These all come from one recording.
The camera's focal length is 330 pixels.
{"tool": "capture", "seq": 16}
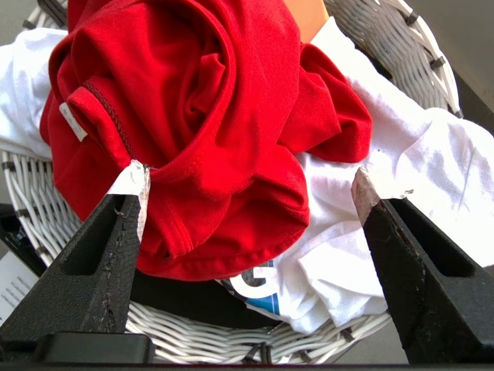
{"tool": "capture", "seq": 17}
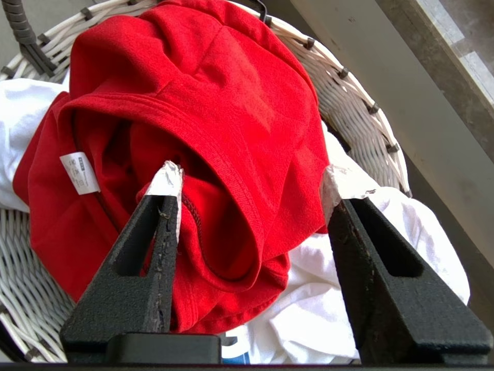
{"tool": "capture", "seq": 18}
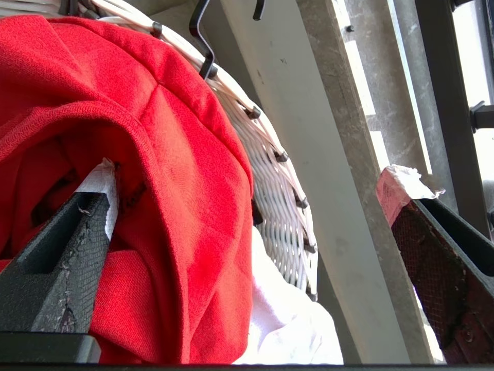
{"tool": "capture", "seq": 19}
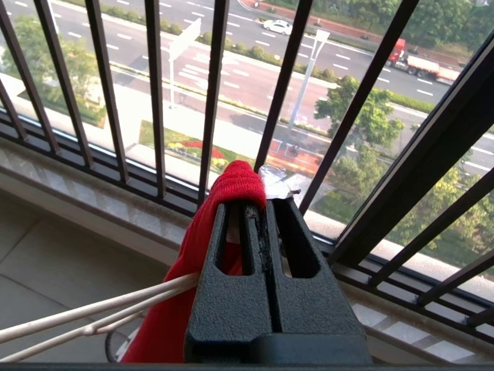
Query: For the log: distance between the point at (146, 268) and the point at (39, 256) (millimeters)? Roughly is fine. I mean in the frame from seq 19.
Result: ~297 mm.
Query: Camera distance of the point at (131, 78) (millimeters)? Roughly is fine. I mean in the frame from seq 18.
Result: ~128 mm.
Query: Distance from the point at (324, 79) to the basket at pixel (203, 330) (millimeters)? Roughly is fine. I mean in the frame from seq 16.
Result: ~237 mm.
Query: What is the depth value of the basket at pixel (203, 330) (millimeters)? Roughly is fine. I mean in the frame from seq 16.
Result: ~303 mm.
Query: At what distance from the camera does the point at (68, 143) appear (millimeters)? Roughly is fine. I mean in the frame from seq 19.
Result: ~895 mm.
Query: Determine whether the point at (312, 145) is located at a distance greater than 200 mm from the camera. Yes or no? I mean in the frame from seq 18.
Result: Yes.
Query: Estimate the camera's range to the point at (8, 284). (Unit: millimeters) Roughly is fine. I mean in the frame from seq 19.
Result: ~823 mm.
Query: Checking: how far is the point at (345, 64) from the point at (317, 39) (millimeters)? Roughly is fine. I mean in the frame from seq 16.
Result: ~27 mm.
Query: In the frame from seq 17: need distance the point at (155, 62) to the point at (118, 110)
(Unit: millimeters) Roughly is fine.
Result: ~29 mm.
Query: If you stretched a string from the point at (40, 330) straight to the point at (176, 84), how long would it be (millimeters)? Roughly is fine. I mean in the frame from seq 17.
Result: ~244 mm.
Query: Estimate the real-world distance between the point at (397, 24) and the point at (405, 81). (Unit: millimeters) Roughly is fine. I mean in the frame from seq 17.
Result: ~87 mm.
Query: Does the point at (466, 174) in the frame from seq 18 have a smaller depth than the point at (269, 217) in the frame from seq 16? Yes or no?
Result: No.
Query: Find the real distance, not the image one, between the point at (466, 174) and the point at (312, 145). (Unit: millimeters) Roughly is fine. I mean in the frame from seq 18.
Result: ~184 mm.
